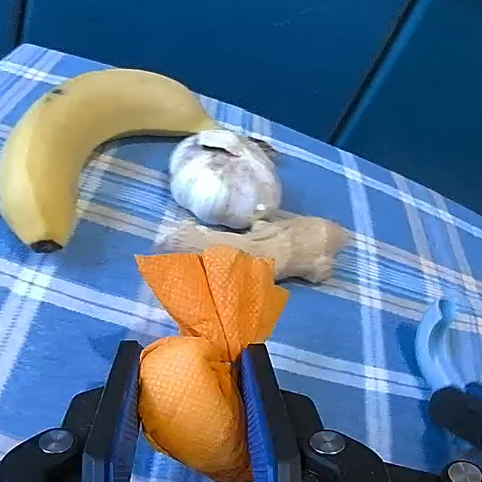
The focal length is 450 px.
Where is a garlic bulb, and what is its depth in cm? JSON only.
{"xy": [225, 178], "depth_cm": 20.2}
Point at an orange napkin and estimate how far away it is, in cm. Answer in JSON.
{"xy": [221, 294], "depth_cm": 12.4}
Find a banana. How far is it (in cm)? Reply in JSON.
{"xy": [95, 108], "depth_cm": 20.8}
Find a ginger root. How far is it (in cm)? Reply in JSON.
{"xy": [302, 244], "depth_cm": 19.9}
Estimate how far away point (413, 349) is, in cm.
20.5
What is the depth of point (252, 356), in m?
0.10
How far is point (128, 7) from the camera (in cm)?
38.7
